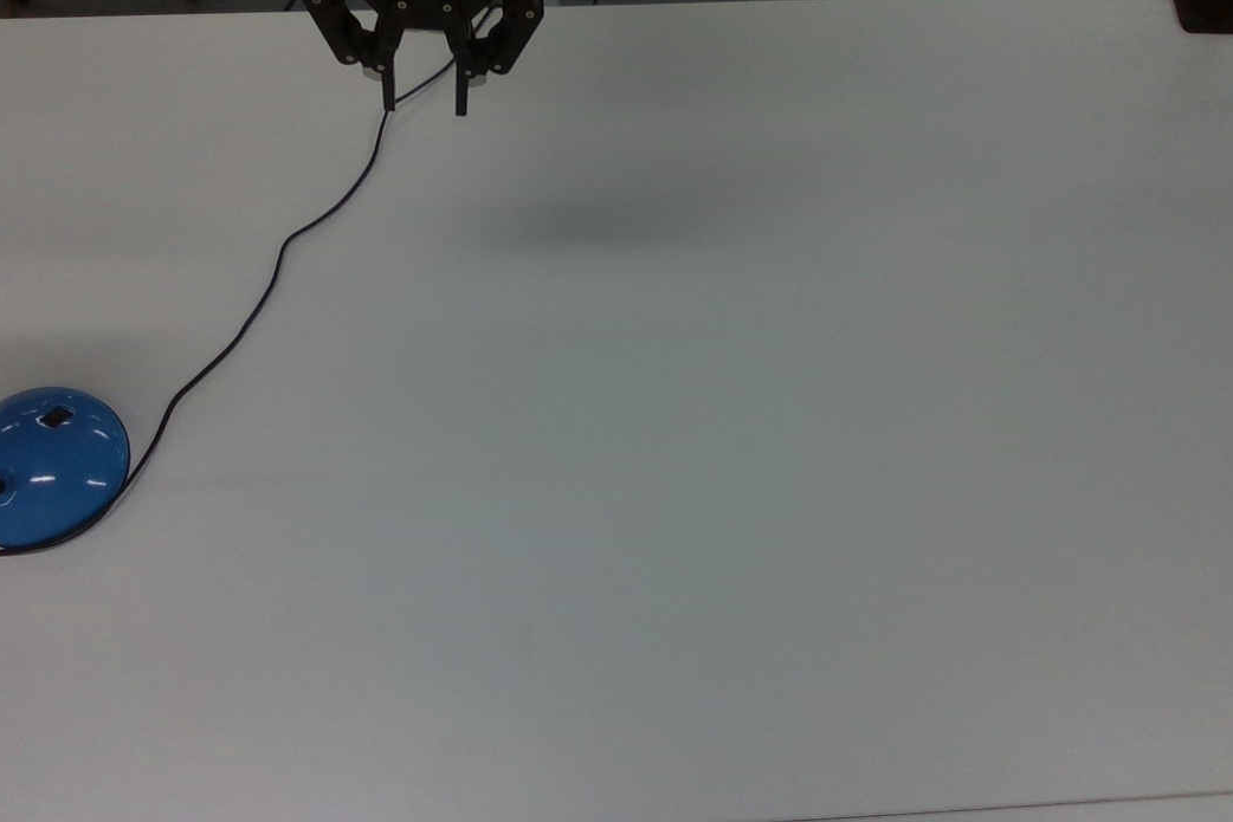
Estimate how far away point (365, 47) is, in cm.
63.5
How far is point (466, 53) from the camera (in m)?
0.637
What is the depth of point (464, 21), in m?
0.609
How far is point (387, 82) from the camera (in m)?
0.657
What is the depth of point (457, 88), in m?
0.667
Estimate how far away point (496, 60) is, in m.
0.643
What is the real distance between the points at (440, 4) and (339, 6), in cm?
5.9
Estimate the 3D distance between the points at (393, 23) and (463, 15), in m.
0.040
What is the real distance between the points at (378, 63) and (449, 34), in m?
0.053
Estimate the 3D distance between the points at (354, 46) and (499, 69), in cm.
8.8
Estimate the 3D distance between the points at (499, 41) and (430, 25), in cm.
4.3
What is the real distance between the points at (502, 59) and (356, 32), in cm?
8.9
